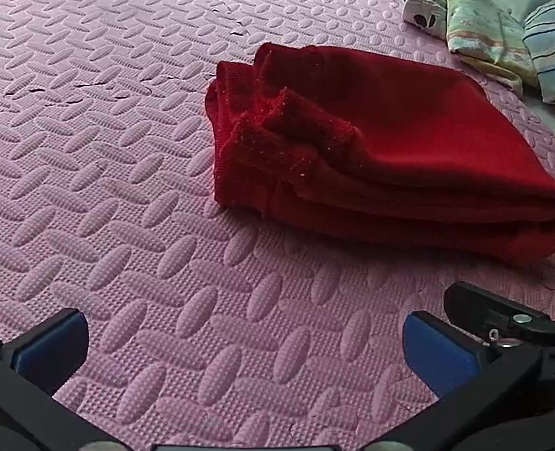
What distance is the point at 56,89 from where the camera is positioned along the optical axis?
0.345 m

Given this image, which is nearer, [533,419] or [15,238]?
[533,419]

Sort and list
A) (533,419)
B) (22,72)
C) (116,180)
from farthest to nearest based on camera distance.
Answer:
(22,72) > (116,180) > (533,419)

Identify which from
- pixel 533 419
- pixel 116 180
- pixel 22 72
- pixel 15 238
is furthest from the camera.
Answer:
pixel 22 72

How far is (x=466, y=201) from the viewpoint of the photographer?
0.941 feet

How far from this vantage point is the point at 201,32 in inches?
17.84

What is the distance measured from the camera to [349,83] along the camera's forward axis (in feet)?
1.012

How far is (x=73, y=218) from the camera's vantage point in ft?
0.873

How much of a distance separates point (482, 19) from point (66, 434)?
65.7cm

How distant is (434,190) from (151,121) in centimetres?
20.3

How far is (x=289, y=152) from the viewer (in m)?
0.252

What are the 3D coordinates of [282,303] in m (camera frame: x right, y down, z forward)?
(0.003, 0.042, 0.261)

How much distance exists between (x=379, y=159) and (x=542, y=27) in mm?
487

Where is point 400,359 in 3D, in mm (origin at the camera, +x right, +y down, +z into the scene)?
(66, 72, 251)

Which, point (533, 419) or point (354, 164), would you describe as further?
point (354, 164)

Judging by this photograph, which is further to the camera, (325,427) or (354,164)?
(354,164)

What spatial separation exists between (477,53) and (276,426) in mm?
506

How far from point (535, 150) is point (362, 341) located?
324 mm

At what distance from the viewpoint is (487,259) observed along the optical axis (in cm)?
32.0

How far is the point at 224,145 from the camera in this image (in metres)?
0.254

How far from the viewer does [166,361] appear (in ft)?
0.730

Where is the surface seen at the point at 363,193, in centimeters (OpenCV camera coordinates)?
(4.7, -1.7, 26.7)

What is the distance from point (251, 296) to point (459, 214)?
13.6cm
